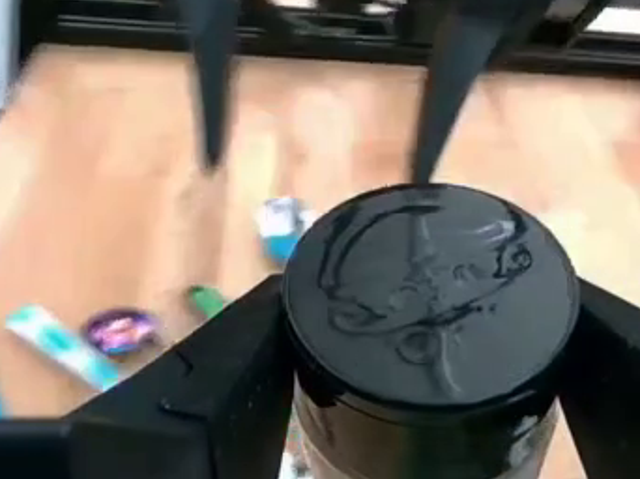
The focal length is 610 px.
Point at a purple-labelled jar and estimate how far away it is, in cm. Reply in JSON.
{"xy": [429, 281], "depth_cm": 9.0}
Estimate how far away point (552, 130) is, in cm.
55.6
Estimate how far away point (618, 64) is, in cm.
63.9
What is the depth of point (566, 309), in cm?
8.6
